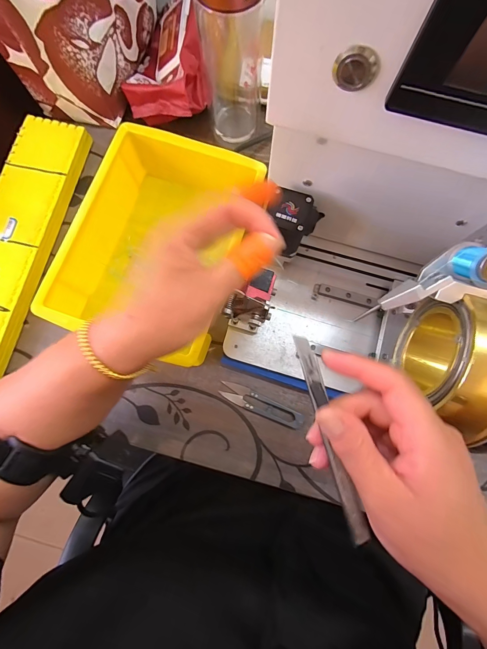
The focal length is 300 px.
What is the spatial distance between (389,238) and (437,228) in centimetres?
4.5

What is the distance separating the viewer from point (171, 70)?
15.43 inches

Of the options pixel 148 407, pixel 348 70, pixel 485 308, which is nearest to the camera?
pixel 348 70

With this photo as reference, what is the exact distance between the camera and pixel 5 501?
242mm

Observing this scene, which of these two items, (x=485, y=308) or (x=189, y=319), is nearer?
(x=189, y=319)

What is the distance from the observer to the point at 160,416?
1.159 ft

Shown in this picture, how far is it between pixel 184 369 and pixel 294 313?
0.489ft

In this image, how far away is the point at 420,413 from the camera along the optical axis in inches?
6.37

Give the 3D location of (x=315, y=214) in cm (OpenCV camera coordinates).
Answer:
(6.9, -10.5, 28.7)

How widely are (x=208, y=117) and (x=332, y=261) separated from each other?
0.260 m

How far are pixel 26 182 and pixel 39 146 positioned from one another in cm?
6.4

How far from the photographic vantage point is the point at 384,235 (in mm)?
329

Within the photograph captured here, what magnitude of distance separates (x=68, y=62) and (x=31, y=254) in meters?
0.227

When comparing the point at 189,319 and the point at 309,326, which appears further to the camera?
the point at 309,326

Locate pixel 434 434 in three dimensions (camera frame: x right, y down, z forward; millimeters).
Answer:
(100, 58, 157)

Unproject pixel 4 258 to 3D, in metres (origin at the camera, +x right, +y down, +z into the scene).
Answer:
(-0.293, -0.080, 0.366)

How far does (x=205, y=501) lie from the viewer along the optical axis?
0.315m

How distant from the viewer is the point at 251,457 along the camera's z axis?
1.131ft

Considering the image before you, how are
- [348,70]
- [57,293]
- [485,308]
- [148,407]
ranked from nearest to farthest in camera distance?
[348,70] < [485,308] < [57,293] < [148,407]

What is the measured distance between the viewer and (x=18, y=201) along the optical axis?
37.5 cm

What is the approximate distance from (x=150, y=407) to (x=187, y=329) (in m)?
0.217

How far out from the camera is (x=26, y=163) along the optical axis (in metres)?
0.401

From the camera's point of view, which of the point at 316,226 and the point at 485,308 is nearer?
the point at 485,308
